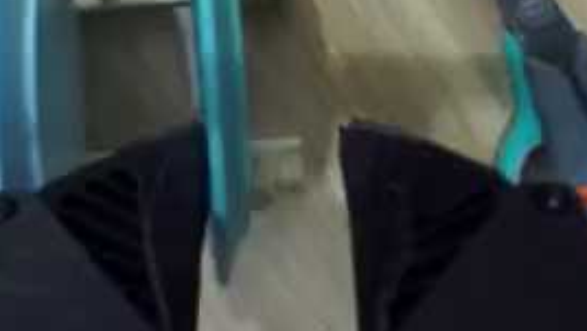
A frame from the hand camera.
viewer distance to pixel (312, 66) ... 0.292 m.
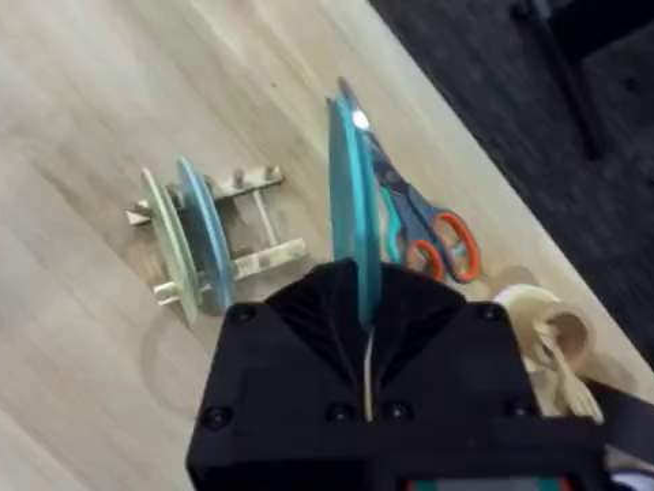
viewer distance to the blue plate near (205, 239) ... 0.327 m.
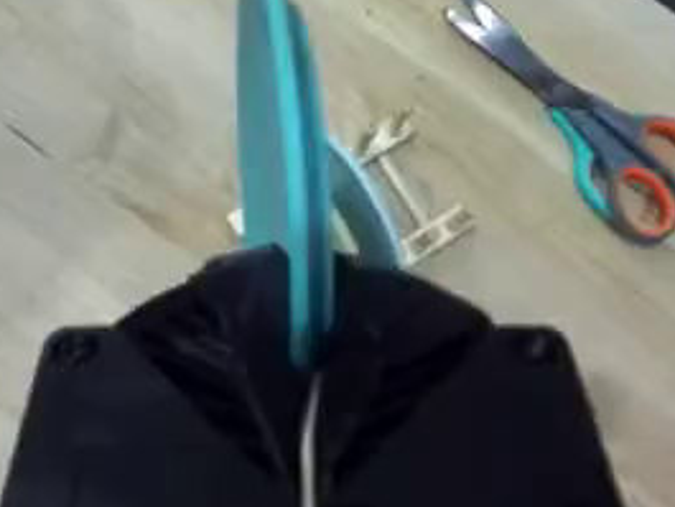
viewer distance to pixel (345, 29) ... 0.590 m.
